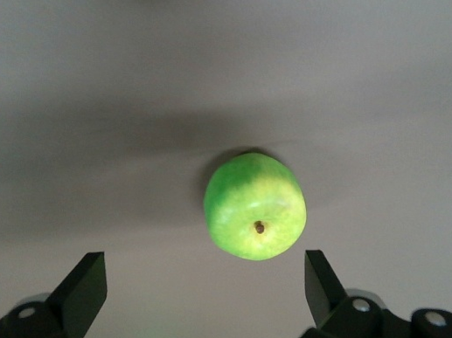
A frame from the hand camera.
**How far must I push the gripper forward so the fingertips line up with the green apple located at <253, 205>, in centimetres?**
8.1 centimetres

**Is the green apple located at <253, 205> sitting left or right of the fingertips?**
right

